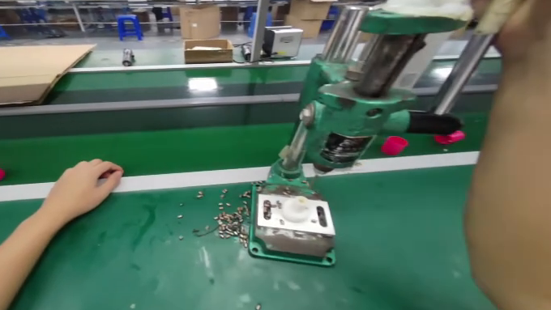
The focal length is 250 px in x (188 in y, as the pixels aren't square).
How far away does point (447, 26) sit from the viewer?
14.9cm

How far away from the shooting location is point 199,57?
0.90 meters

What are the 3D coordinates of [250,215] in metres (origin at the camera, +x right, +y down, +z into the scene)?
(-0.043, 0.123, 0.426)

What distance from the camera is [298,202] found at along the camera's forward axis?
0.37 metres

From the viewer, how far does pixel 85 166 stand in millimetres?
389

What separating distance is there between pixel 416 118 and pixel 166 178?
15.75 inches

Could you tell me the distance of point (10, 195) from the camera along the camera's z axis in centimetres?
31.8

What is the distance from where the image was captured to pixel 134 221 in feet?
1.25

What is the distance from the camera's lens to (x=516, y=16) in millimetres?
194

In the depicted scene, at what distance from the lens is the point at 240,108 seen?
1194 mm

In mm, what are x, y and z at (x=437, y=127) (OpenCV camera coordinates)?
(140, -36, 265)

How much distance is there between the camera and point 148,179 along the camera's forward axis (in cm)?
44.7

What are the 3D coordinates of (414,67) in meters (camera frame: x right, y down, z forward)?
(0.171, -0.149, 0.347)
